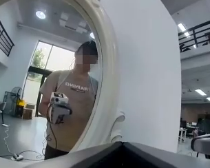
In this picture, how far from the camera is pixel <161, 147>? (Unit: cm) Answer: 45.2
Distance, pixel <91, 114> to pixel <116, 150>? (Unit: cm) Answer: 18.2
Is the distance from the camera to pixel <116, 150> smaller than the distance from the camera to pixel <123, 25>? Answer: Yes
Which is further off, pixel <147, 153> or pixel <91, 114>? Answer: pixel <91, 114>
is the camera less than 200 cm away from pixel <186, 85> Answer: No
Need depth of pixel <127, 52> from the camera. (Unit: cm) Answer: 40.2
How far apart are pixel <147, 153> and pixel <186, 85> in real space, point to point? (Unit: cm) Answer: 456.5
Pixel <161, 147> is how far from pixel <127, 52>? (Unit: cm) Answer: 52.1
